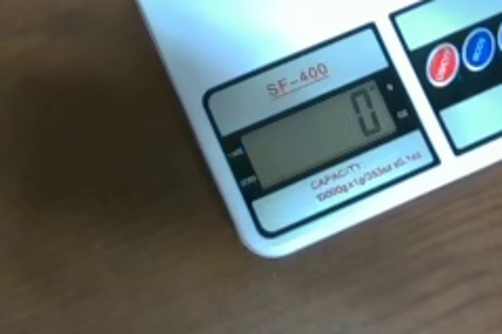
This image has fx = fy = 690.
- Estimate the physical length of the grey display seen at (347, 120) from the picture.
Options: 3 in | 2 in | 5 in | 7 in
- 2 in
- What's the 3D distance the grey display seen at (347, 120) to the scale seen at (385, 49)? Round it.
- 1 in.
